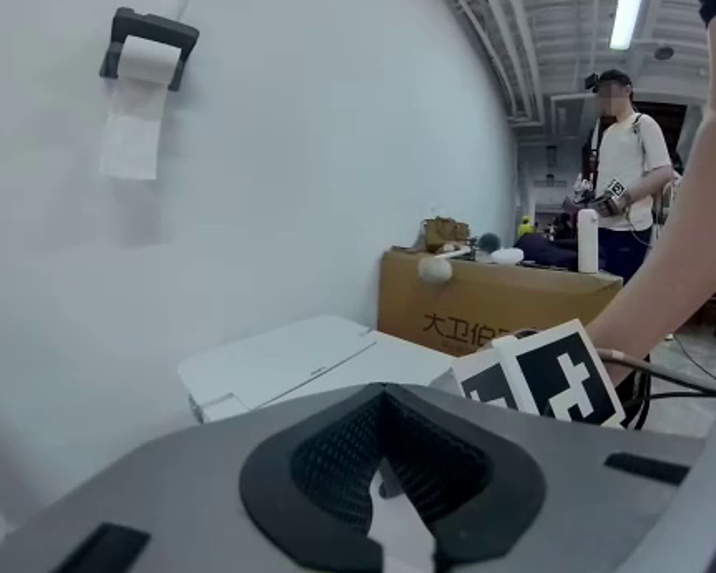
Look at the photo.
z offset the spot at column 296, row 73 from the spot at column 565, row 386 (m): 0.5
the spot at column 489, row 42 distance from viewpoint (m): 1.5
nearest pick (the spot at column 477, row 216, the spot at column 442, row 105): spot at column 442, row 105
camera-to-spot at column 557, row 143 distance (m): 2.9
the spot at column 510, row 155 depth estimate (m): 2.7
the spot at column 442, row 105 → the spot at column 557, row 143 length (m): 3.5
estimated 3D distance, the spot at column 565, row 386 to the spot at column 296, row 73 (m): 0.8
